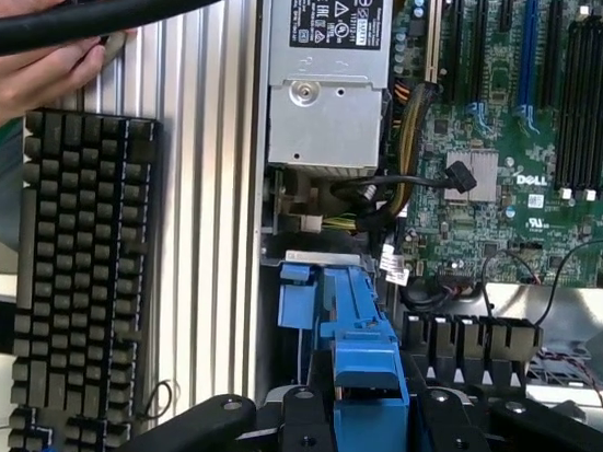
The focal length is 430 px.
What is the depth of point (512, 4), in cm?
36.0
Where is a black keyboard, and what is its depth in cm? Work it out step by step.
Position in the image: (78, 391)
Opposite edges: (16, 305), (144, 312)
Size in pixels = sqrt((144 - 16)**2 + (312 - 305)**2) = 128 px
Physical size ~ 12.4 cm
Distance = focal length * physical size / size in pixels = 430 * 12.4 / 128 = 41.7 cm
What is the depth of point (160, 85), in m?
0.42
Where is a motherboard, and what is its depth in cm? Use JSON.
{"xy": [568, 145], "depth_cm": 37.5}
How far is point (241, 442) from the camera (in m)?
0.10
